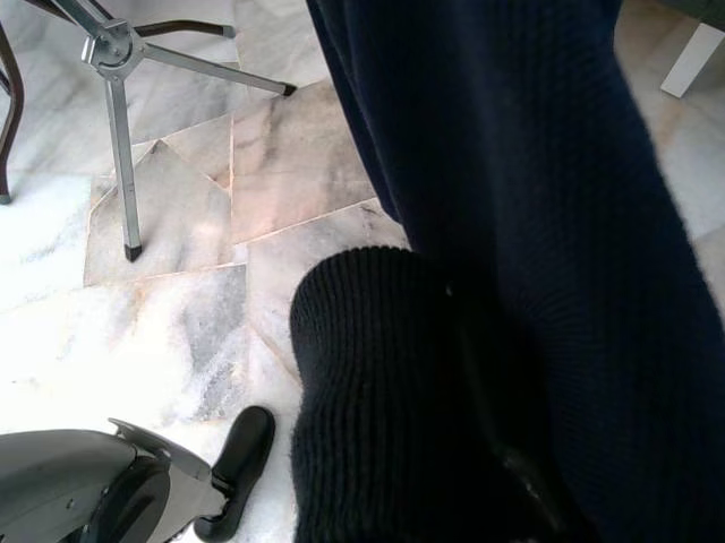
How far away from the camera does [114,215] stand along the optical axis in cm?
90.3

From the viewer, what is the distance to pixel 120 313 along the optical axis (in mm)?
821

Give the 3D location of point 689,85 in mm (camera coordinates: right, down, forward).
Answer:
(527, -290, 734)

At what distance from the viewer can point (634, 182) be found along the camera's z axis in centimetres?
6.5

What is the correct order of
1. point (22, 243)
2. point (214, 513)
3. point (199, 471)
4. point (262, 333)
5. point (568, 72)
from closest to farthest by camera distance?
point (568, 72) < point (199, 471) < point (214, 513) < point (262, 333) < point (22, 243)

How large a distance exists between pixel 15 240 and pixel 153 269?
13.80 inches

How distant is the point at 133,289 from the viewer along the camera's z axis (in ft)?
2.73

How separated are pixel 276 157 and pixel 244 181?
7.7cm

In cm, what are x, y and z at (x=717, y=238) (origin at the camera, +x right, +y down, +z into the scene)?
(52.4, -4.0, 67.1)

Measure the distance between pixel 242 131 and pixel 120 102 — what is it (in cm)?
26.3

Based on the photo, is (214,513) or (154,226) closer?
(214,513)

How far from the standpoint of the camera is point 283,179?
2.791ft

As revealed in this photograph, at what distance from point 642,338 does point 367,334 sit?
41mm

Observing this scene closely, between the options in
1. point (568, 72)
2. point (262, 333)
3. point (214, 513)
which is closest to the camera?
point (568, 72)

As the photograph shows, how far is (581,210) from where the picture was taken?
0.07 m

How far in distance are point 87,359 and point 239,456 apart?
0.37m

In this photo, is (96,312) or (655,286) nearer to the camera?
(655,286)

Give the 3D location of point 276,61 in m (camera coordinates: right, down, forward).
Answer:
(-0.179, -0.431, 0.962)

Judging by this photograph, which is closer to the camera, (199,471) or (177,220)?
(199,471)

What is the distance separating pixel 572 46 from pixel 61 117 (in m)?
1.25

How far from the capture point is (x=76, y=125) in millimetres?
1020

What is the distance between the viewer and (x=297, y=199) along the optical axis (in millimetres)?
828

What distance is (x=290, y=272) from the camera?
0.78 meters
